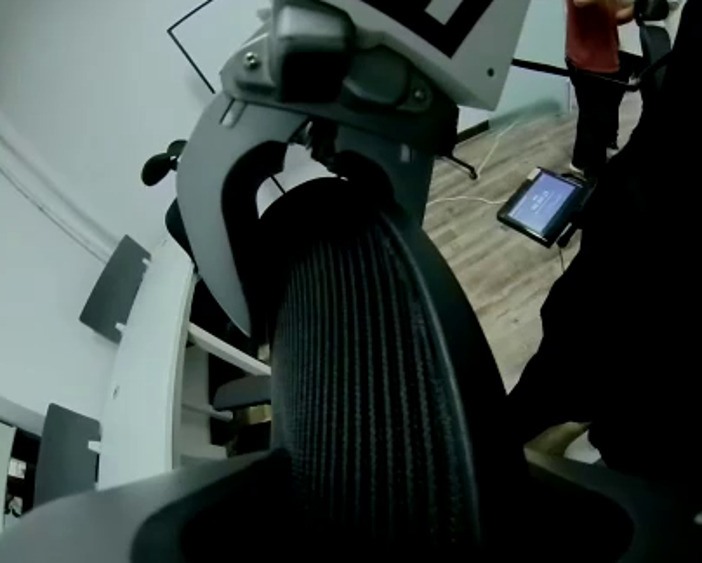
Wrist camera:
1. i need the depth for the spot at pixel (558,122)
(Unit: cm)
In this image, the depth of the spot at pixel (558,122) is roughly 174.9 cm.
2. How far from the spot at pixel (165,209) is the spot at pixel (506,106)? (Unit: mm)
The real-world distance between the spot at pixel (506,106) and the spot at pixel (165,209) is approximately 2890 mm.
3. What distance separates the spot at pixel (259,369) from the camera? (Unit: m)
The camera is separated from the spot at pixel (259,369) by 1.297 m.
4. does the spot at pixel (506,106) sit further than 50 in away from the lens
Yes.
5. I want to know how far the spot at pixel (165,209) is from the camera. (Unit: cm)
The camera is separated from the spot at pixel (165,209) by 176.9 cm.
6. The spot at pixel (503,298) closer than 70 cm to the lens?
No.
